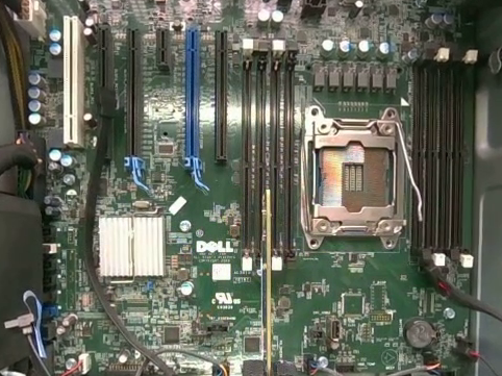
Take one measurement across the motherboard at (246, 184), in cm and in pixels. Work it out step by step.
Physical size: about 30.8 cm
Endpoints: (47, 184), (471, 184)
Size in pixels = 471 - 47 = 424 px
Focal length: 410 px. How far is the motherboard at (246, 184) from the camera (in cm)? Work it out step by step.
Distance = focal length * physical size / size in pixels = 410 * 30.8 / 424 = 29.8 cm
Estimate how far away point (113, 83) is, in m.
0.287
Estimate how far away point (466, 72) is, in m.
0.298
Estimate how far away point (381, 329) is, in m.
0.304
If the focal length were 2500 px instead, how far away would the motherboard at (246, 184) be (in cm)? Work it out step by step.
Distance = focal length * physical size / size in pixels = 2500 * 30.8 / 424 = 181.6 cm
